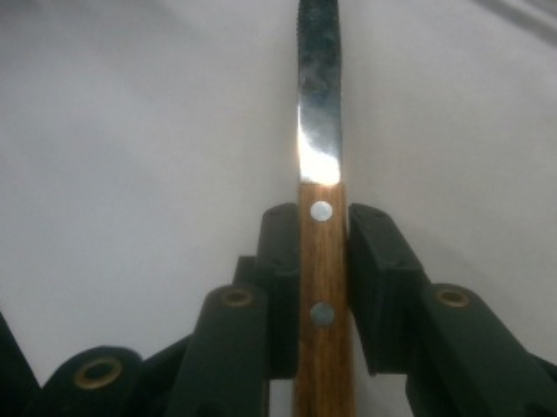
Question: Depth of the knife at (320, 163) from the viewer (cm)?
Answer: Somewhere near 9.9 cm.

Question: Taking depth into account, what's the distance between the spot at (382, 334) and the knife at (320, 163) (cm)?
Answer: Approximately 4.5 cm.

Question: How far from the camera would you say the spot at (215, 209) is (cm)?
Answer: Close to 13.9 cm.

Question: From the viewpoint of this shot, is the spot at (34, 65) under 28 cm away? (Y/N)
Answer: Y

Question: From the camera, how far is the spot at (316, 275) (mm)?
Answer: The depth is 87 mm.

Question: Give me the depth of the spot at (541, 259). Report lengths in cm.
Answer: Around 11.8 cm.

